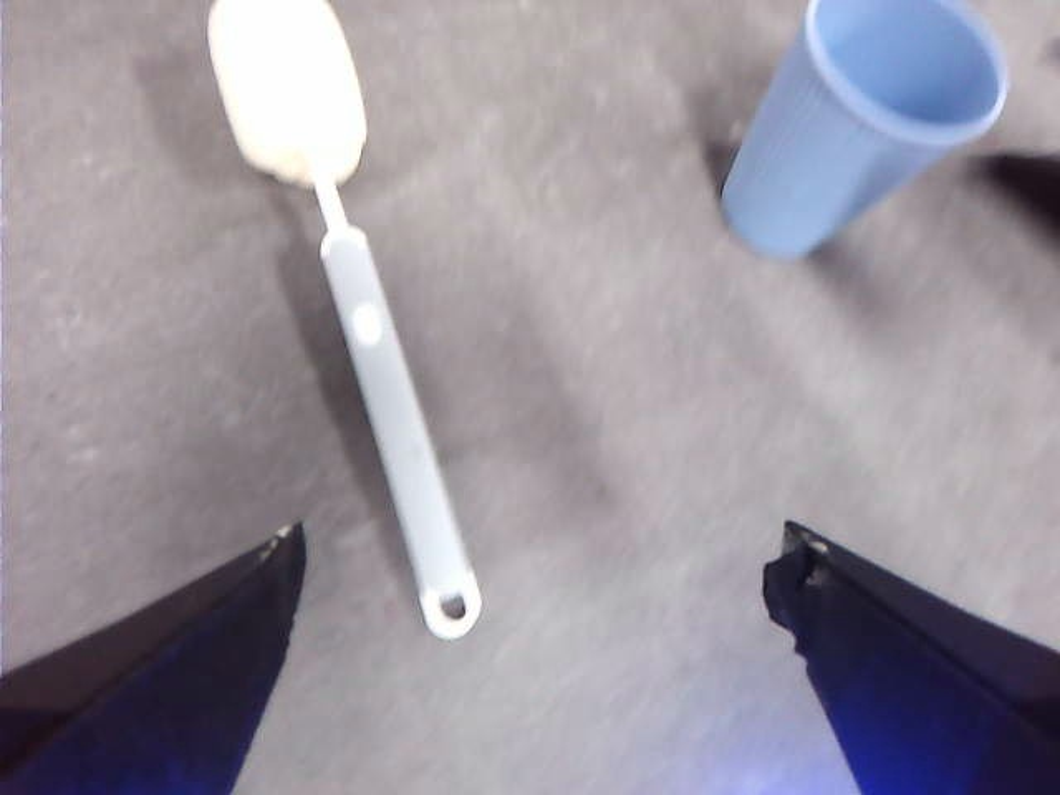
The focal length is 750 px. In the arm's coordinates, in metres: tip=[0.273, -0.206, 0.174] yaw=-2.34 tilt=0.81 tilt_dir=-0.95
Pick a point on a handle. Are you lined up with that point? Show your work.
Handle: at (355, 307)
Going straight down, the gripper lands at: (460, 654)
Gap right in the picture ≈ -0.050 m
Gap up in the picture ≈ 0.128 m
Picture right, in the arm's axes = (cos(yaw), sin(yaw)) = (cos(-2.34), sin(-2.34)) = (-0.696, -0.718)
Picture up, in the arm's axes = (-sin(yaw), cos(yaw)) = (0.718, -0.696)
Move = gap right × picture right + gap up × picture up = -0.050 × (-0.696, -0.718) + 0.128 × (0.718, -0.696) = (0.127, -0.053) m
Target = tip + move = (0.273, -0.206) + (0.127, -0.053) = (0.400, -0.259) m
Distance to move = √(0.127² + (-0.053)²) = 0.138 m
Lined up (within 0.02 m)? 0.138 ≥ 0.02, so no
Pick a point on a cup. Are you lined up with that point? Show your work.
Cup: at (885, 83)
Going straight down, the gripper lands at: (460, 654)
Gap right in the picture ≈ 0.169 m
Gap up in the picture ≈ 0.233 m
Picture right, in the arm's axes = (cos(yaw), sin(yaw)) = (cos(-2.34), sin(-2.34)) = (-0.696, -0.718)
Picture up, in the arm's axes = (-sin(yaw), cos(yaw)) = (0.718, -0.696)
Move = gap right × picture right + gap up × picture up = 0.169 × (-0.696, -0.718) + 0.233 × (0.718, -0.696) = (0.050, -0.284) m
Target = tip + move = (0.273, -0.206) + (0.050, -0.284) = (0.323, -0.490) m
Distance to move = √(0.050² + (-0.284)²) = 0.288 m
Lined up (within 0.02 m)? 0.288 ≥ 0.02, so no
